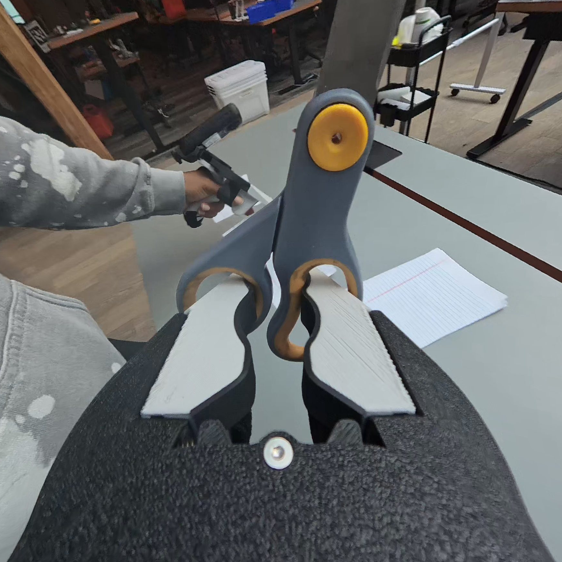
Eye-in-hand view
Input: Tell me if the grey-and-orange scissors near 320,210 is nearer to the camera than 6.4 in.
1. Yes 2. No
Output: 1
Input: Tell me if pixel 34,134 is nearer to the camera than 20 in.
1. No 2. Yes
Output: 2
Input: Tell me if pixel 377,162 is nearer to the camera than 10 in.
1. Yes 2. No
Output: 2
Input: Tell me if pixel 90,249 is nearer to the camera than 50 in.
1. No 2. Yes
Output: 1
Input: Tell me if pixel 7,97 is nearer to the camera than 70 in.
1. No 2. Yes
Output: 1
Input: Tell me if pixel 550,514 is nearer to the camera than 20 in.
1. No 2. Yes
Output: 2
